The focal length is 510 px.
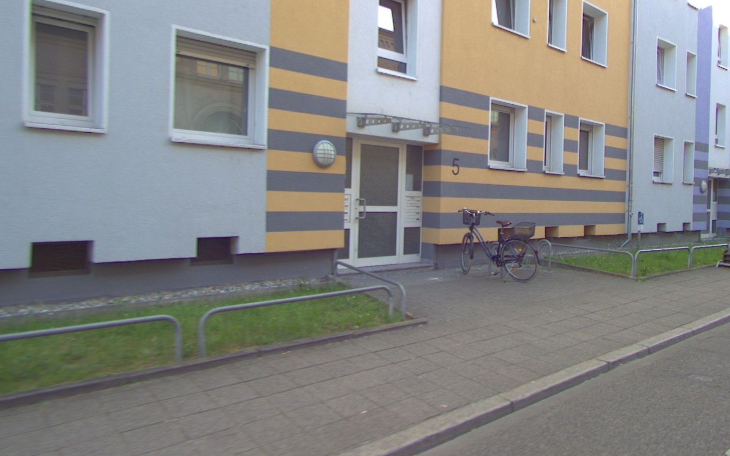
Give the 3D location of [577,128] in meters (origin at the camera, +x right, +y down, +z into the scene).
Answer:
(5.09, -2.27, 11.79)

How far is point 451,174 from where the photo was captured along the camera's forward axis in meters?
9.34

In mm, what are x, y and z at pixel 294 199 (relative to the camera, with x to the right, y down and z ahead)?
(-1000, -393, 7449)

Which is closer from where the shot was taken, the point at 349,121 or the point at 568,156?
the point at 349,121

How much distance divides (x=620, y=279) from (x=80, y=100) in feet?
27.3

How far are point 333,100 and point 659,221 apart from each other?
11447mm

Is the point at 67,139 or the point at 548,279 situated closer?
the point at 67,139

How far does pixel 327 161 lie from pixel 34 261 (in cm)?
374

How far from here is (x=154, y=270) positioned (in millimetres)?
6535

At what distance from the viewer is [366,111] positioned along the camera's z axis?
8125 mm

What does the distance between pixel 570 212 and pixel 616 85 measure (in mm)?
3818

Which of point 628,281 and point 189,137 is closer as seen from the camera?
point 189,137

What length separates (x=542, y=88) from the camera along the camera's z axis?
10.9 m

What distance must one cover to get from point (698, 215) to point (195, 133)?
15887 mm

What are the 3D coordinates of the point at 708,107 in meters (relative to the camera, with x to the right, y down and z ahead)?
(11.30, -3.82, 15.92)

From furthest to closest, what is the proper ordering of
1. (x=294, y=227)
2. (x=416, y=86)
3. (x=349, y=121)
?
1. (x=416, y=86)
2. (x=349, y=121)
3. (x=294, y=227)

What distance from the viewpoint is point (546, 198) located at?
1120cm

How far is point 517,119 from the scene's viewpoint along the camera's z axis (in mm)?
10840

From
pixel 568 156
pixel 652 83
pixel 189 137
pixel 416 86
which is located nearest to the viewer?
pixel 189 137

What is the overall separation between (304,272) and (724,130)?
56.1ft

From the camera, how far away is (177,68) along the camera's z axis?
6.83 meters

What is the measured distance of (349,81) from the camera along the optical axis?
7933 millimetres

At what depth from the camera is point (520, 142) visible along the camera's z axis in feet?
35.5
